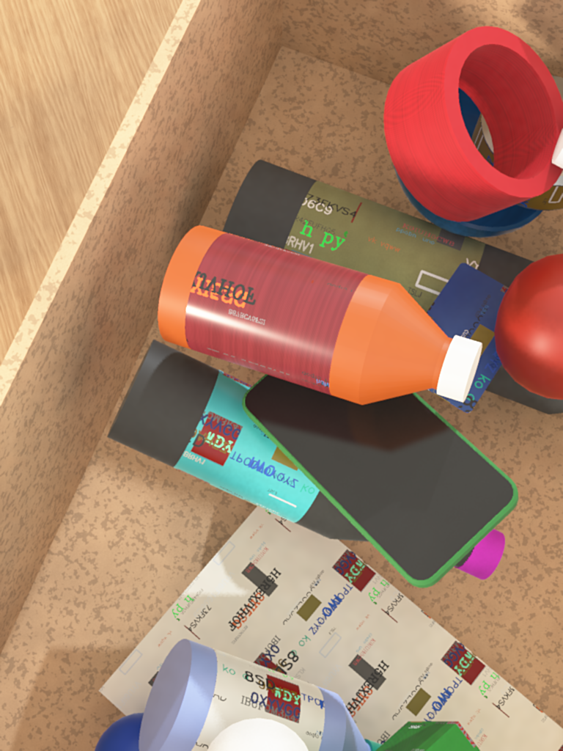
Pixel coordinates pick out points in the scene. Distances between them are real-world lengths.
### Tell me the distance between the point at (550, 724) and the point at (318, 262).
325mm

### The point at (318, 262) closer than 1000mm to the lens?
Yes

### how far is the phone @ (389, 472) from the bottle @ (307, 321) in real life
89mm

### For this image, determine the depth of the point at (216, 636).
666mm

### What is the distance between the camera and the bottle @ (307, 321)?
517mm

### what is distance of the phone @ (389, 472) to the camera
542mm

